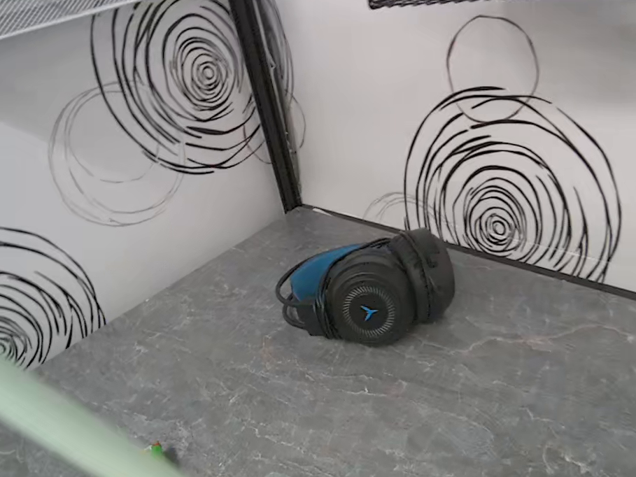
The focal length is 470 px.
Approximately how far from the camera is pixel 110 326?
689mm

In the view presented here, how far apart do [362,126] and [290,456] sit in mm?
517

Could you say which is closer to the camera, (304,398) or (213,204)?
(304,398)

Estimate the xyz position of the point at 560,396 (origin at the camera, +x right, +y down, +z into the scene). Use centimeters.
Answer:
(22.5, 13.8, 41.1)

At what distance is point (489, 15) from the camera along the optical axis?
0.569m

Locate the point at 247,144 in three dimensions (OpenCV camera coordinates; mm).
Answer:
(-127, -154, 894)

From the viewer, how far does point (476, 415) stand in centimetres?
41.5

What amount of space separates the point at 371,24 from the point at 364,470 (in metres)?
0.559

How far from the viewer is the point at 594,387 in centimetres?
41.1

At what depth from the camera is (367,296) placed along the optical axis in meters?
0.490

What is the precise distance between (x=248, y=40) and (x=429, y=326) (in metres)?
0.566

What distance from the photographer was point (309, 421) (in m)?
0.453

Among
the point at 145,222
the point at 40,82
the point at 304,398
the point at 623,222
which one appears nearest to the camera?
the point at 304,398

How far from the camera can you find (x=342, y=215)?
894 mm

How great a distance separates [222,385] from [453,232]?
1.327 feet

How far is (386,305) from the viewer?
0.488 m

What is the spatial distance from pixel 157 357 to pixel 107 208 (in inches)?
10.35

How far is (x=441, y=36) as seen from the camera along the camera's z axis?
624mm

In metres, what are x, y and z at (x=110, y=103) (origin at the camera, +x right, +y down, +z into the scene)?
(-0.301, -0.178, 0.732)

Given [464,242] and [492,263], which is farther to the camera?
[464,242]

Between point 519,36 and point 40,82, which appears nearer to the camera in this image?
point 519,36

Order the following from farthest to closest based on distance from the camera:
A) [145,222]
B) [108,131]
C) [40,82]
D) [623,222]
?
[145,222] > [108,131] > [40,82] > [623,222]

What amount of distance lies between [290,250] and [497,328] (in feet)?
1.188
